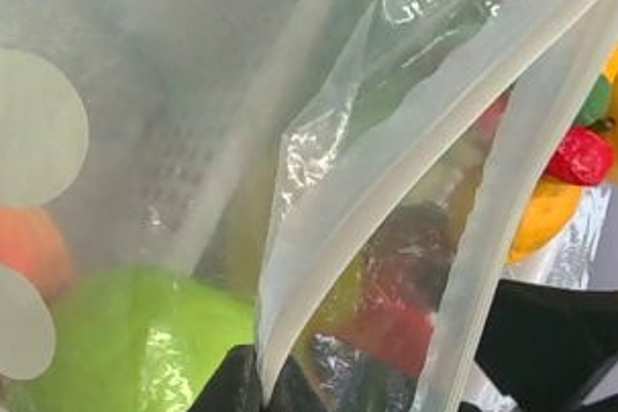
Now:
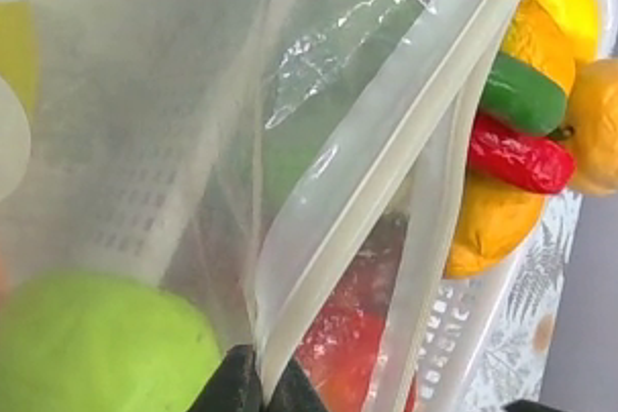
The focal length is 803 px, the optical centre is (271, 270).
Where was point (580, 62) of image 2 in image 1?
out of view
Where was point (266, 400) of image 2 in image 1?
on the gripper
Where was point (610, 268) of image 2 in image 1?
out of view
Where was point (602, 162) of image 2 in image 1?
out of view
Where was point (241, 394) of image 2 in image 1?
on the gripper
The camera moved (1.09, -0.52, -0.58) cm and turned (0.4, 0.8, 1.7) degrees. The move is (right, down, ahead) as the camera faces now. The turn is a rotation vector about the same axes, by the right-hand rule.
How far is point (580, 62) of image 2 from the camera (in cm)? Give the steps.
Same point in image 1: out of view, so can't triangulate
Depth ≈ 45.0 cm
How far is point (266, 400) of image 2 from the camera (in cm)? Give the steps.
Same point in image 1: it moves with the camera, so can't triangulate
Depth ≈ 11.4 cm
